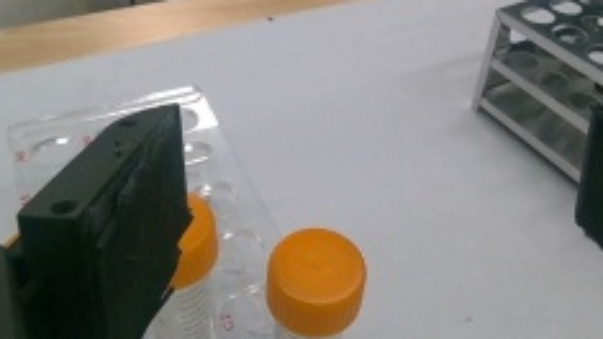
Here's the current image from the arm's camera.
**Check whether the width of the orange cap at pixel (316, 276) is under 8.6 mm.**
no

